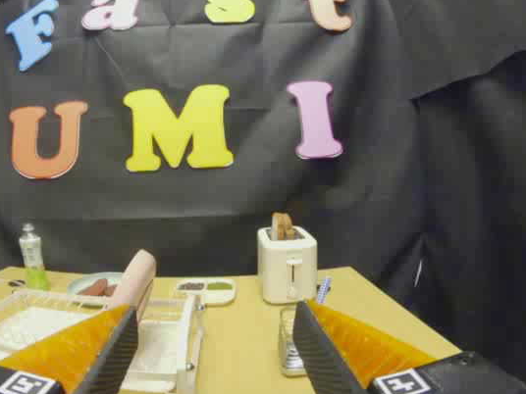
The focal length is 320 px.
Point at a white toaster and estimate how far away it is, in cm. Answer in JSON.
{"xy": [284, 257], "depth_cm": 66.0}
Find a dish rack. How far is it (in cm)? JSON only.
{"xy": [31, 313], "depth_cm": 54.8}
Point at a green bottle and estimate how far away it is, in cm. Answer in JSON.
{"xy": [31, 242], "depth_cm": 72.4}
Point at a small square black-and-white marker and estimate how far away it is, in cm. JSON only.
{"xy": [26, 386], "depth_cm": 5.7}
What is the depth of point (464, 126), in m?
0.72
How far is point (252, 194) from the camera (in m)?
1.01
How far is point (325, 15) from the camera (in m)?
1.00
